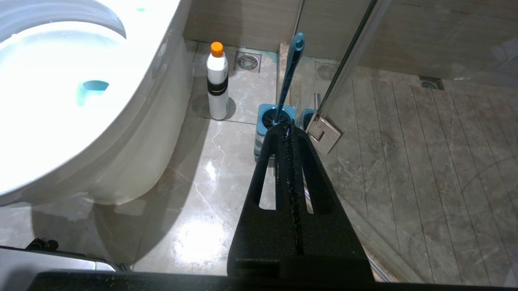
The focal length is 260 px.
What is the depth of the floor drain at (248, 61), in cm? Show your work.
True size ≈ 9.9 cm
Edge pixels: (235, 60), (260, 63)
Apparent size = √((260 - 235)² + (63 - 60)²) = 25 px
Depth = focal length · true size / apparent size = 260 · 9.9 / 25 = 103.0 cm
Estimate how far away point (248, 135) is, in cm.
87.4
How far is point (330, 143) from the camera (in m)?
0.563
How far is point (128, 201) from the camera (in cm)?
70.5
